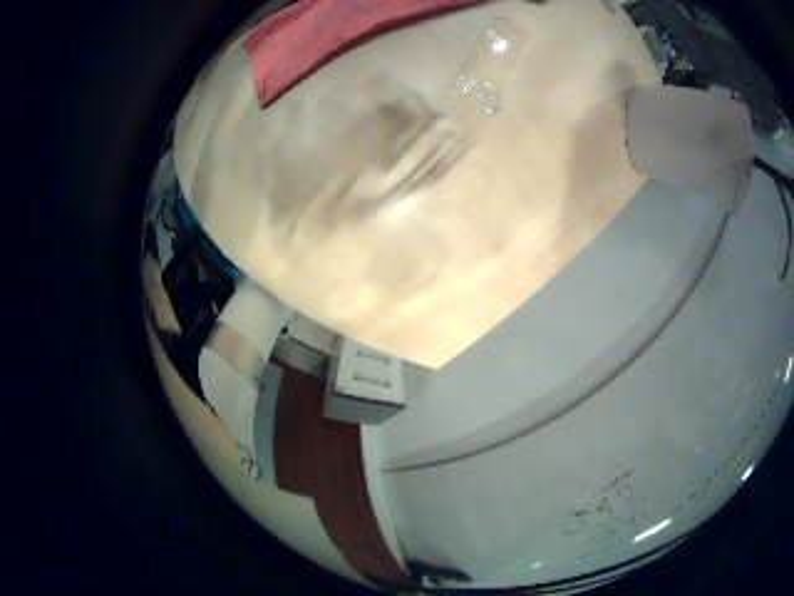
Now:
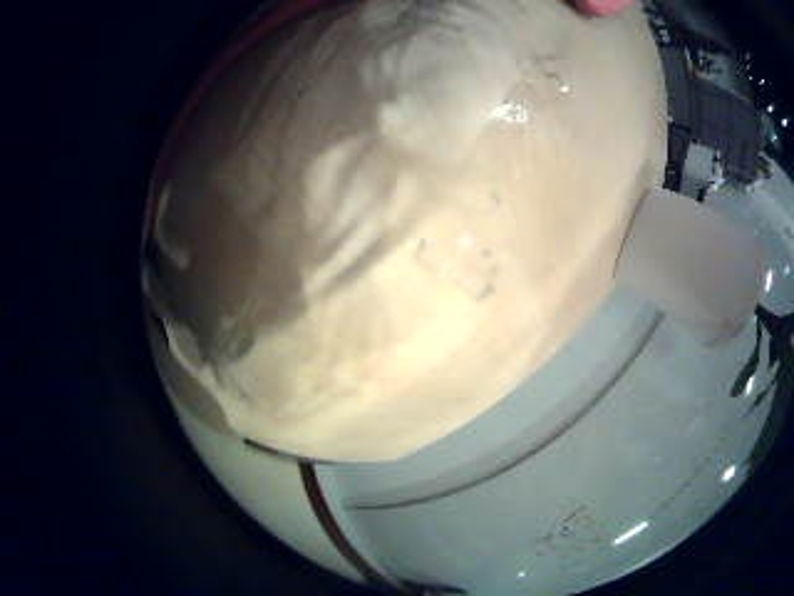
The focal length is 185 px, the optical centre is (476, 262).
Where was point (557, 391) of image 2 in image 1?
[606, 334]
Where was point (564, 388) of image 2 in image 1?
[613, 331]
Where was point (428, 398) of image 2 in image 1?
[465, 224]
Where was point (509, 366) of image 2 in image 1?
[539, 220]
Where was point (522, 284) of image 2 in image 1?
[523, 115]
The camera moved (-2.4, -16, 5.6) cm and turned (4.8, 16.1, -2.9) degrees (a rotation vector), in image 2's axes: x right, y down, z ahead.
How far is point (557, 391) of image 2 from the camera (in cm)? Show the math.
Match in image 1: (606, 334)
Lens distortion: too large to triangulate
Depth ≈ 57.8 cm
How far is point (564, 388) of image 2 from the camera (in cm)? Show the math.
Match in image 1: (613, 331)
Lens distortion: too large to triangulate
Depth ≈ 57.2 cm
